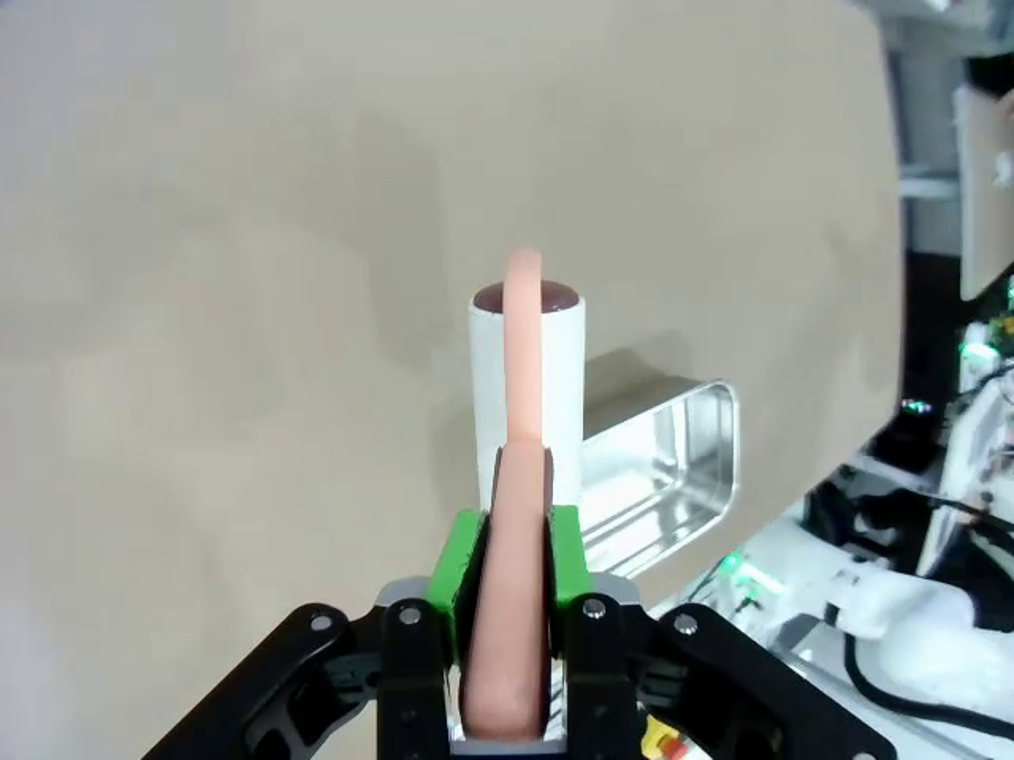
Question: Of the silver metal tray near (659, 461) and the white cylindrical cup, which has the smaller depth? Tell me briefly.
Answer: That's the white cylindrical cup.

